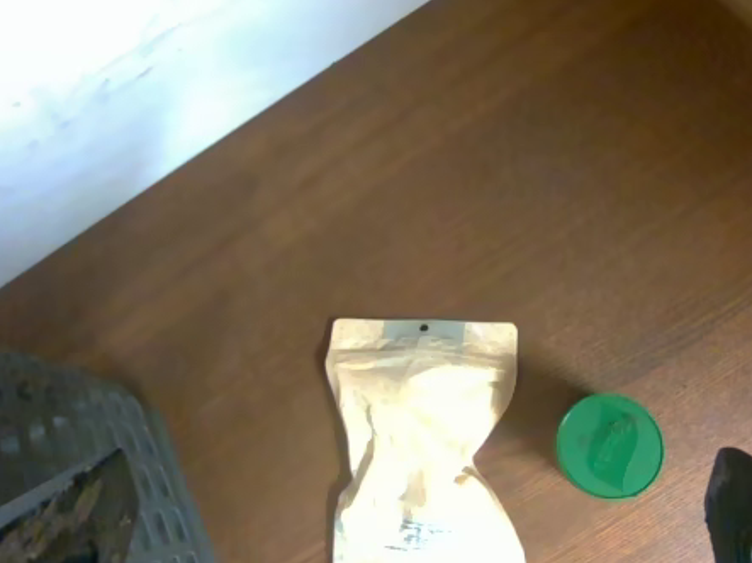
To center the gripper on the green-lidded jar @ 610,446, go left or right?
right
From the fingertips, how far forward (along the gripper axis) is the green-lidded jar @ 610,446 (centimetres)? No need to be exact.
20
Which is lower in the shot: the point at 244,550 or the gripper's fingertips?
the point at 244,550
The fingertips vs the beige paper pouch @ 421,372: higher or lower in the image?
lower
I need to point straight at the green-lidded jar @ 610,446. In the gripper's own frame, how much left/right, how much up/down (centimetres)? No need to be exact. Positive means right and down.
(11, 17)
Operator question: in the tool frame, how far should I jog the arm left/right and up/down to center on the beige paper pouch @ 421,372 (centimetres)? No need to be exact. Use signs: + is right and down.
(-1, 18)
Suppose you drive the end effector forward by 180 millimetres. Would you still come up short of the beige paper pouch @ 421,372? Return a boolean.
true
